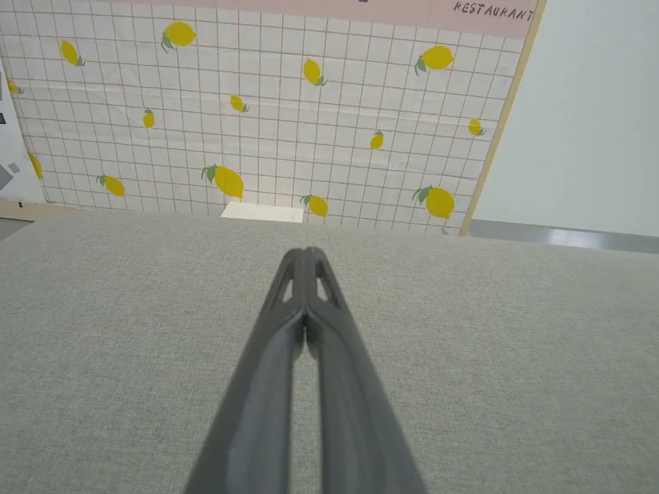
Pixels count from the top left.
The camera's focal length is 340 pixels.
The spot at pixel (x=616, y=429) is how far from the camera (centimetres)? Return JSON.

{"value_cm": 23.8}

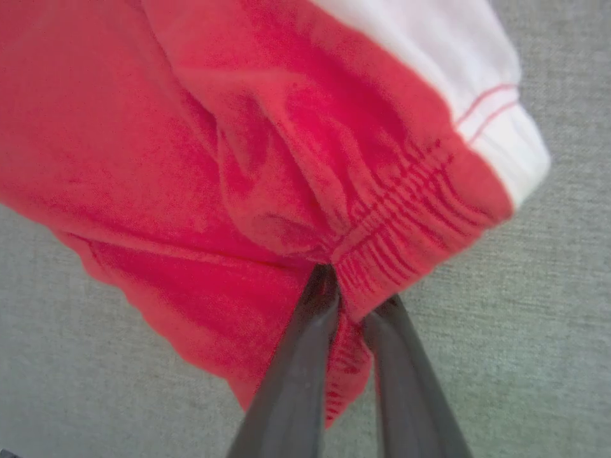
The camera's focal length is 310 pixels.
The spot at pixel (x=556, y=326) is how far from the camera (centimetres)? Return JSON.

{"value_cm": 8.4}

